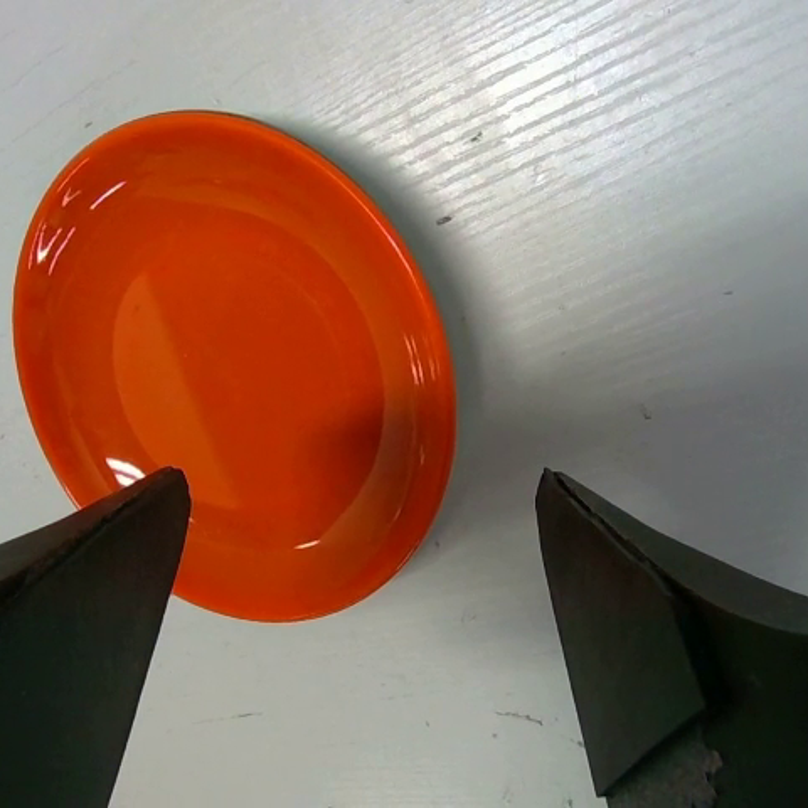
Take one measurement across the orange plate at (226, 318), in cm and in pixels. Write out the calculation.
True size ≈ 14.8 cm
Opposite edges: (47, 193), (425, 532)
Size in pixels = √((425 − 47)² + (532 − 193)²) = 508 px
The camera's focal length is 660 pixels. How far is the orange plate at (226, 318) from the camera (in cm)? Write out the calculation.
Depth = focal length × true size / size in pixels = 660 × 14.8 / 508 = 19.2 cm
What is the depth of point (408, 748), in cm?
24.1
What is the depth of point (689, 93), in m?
0.147
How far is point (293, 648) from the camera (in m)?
0.245
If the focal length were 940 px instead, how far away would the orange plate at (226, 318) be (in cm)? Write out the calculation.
Depth = focal length × true size / size in pixels = 940 × 14.8 / 508 = 27.4 cm
